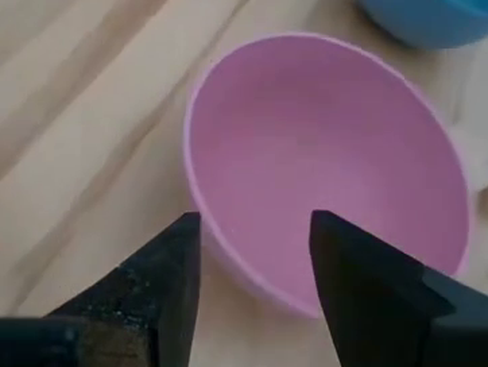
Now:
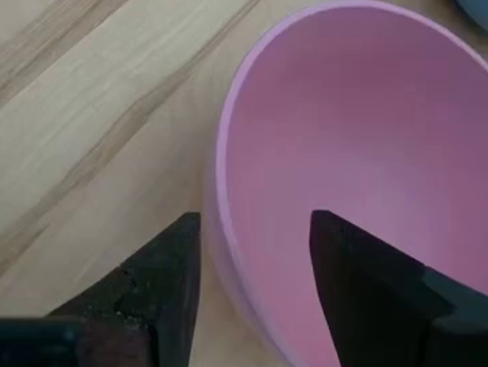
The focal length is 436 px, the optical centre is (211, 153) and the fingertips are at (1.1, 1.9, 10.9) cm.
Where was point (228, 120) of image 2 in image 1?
[188, 138]
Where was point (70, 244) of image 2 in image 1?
[89, 252]
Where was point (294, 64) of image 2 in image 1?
[241, 86]
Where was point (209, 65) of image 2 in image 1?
[180, 99]
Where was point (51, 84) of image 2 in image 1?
[60, 131]
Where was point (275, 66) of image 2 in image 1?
[226, 89]
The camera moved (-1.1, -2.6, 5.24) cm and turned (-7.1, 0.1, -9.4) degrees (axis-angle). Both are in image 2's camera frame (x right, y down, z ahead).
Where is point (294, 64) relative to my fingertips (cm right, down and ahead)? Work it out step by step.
In image 1: (241, 86)
Lens distortion: small
Corrected for the turn = (241, 86) rotated by (7.1, -0.1, 9.4) degrees = (256, 36)
Parallax in x = 256 - 294 = -38 px
Pixels from centre = 256 - 211 = 45 px
Depth = (focal length * move right - pixels from centre * move ahead) / parallax = (436 * (-1.1) - 45 * 5.24) / (-38) = (-479.6 - 235.8) / (-38) = -715.4 / (-38) = 18.8 cm
Right of the camera = (x - centre x) * depth / focal length = (294 - 211) * 18.8 / 436 = 3.6 cm
Down from the camera = (y - centre y) * depth / focal length = (64 - 153) * 18.8 / 436 = -3.8 cm
From the fingertips = (right, down, depth) - fingertips = (3.6, -3.8, 18.8) - (1.1, 1.9, 10.9) = (2.5, -5.7, 7.9) cm
Would the fingertips close on that exact spot? no
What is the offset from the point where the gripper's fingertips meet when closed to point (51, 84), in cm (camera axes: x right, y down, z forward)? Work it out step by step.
In image 1: (60, 131)
Lens distortion: small
Corrected for the turn = (60, 131) rotated by (7.1, -0.1, 9.4) degrees = (67, 51)
Parallax in y = 51 - 84 = -33 px
Pixels from centre = 51 - 153 = -102 px
Depth = (focal length * move down - pixels from centre * move ahead) / parallax = (436 * (-2.6) - (-102) * 5.24) / (-33) = (-1133.6 - (-534.48)) / (-33) = -599.12 / (-33) = 18.2 cm
Right of the camera = (x - centre x) * depth / focal length = (51 - 211) * 18.2 / 436 = -6.7 cm
Down from the camera = (y - centre y) * depth / focal length = (84 - 153) * 18.2 / 436 = -2.9 cm
From the fingertips = (right, down, depth) - fingertips = (-6.7, -2.9, 18.2) - (1.1, 1.9, 10.9) = (-7.8, -4.8, 7.3) cm
Would the fingertips close on that exact spot? no
